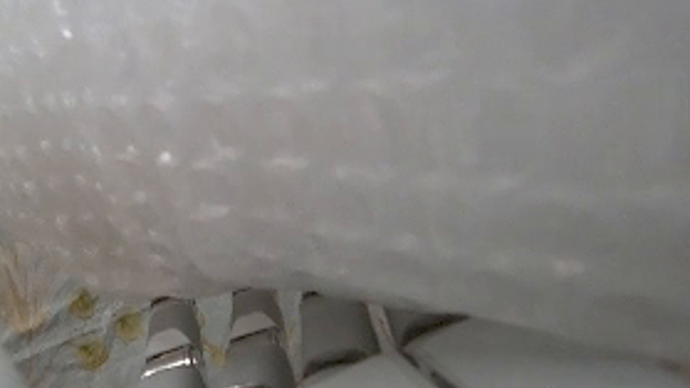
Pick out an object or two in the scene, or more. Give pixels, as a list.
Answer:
- roll (500, 50)

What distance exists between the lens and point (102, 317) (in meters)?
0.471

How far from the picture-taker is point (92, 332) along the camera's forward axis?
1.506 feet

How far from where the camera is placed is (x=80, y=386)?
438mm

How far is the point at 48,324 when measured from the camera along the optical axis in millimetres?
426
